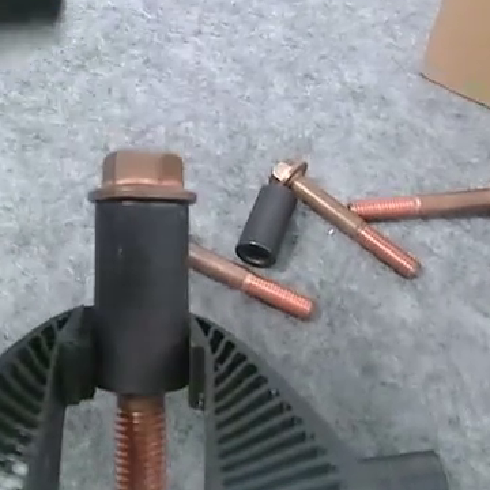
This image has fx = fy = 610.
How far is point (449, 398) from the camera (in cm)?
23.0
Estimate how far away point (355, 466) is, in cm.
8.6
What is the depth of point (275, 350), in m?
0.244
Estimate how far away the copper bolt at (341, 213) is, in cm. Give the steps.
Real size ≈ 7.5 cm
Opposite edges: (279, 163), (417, 274)
Apparent size = √((417 − 279)² + (274 − 163)²) = 177 px
Depth = focal length × real size / apparent size = 610 × 7.5 / 177 = 25.8 cm
